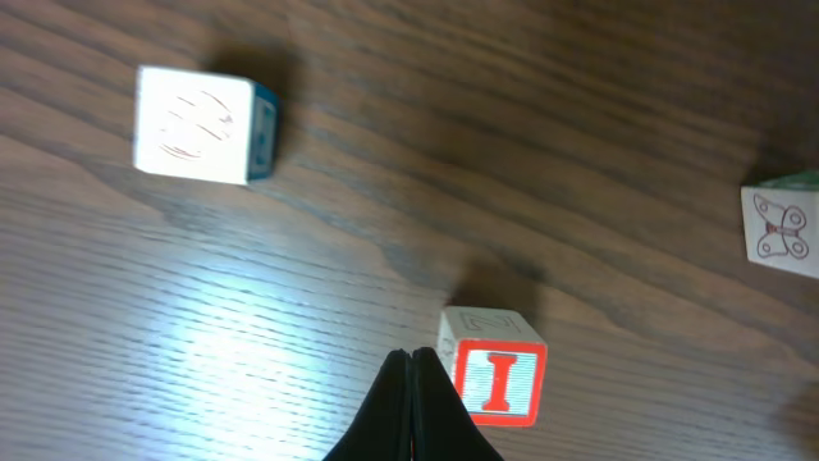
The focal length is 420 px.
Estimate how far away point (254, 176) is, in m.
0.13
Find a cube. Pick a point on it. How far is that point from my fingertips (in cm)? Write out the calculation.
Where the fingertips would meet: pixel (404, 381), depth ~ 9.5 cm
Cube: pixel (493, 347), depth ~ 13.2 cm
Ahead = object depth - fingertip depth = 13.2 - 9.5 = 3.7 cm
Right of the fingertips ~ 2.8 cm
Down from the fingertips ~ 0.3 cm
Total distance = sqrt(ahead**2 + right**2 + down**2) = sqrt(3.7**2 + 2.8**2 + 0.3**2) = 4.6 cm
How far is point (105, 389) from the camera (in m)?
0.16
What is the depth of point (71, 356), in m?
0.15
